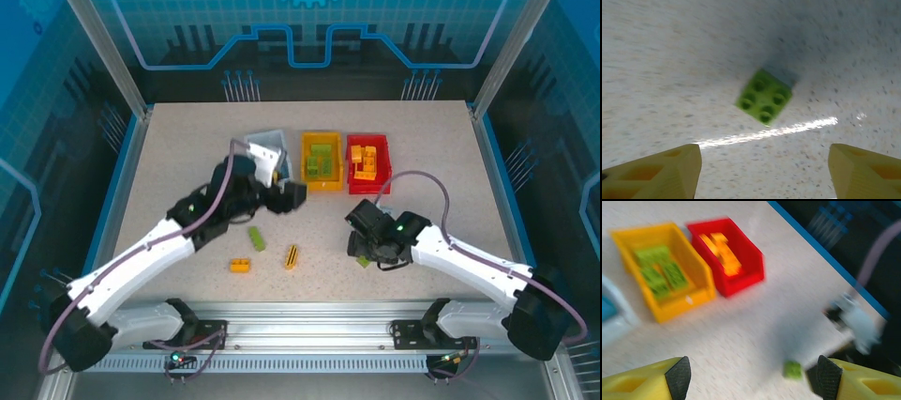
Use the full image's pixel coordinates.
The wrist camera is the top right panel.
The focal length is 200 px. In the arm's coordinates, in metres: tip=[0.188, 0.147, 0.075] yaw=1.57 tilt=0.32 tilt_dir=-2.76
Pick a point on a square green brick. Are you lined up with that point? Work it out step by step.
Square green brick: at (765, 96)
Spot straight below the gripper: (772, 119)
Error right in the image: about -0.005 m
Error up in the image: about 0.017 m
Image right, in the arm's axes = (cos(yaw), sin(yaw)) = (cos(1.57), sin(1.57)) = (0.001, 1.000)
Image up, in the arm's axes = (-sin(yaw), cos(yaw)) = (-1.000, 0.001)
Move = error right * image right + error up * image up = -0.005 * (0.001, 1.000) + 0.017 * (-1.000, 0.001) = (-0.017, -0.005) m
New position = tip + move = (0.188, 0.147) + (-0.017, -0.005) = (0.171, 0.142) m
Distance to move = sqrt((-0.017)^2 + (-0.005)^2) = 0.018 m
Lined up (within 0.02 m)? 0.018 < 0.02, so yes
